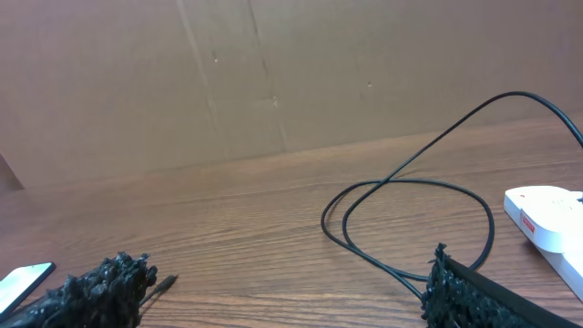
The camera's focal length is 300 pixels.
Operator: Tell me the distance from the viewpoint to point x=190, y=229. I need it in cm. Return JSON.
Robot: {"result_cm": 47}
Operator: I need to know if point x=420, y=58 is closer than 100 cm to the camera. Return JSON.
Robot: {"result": true}
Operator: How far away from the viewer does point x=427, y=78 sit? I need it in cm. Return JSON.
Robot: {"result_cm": 54}
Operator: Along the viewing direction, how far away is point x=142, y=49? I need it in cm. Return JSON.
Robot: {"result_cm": 62}
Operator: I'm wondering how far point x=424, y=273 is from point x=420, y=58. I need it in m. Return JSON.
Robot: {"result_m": 0.39}
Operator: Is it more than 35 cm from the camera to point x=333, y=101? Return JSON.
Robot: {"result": true}
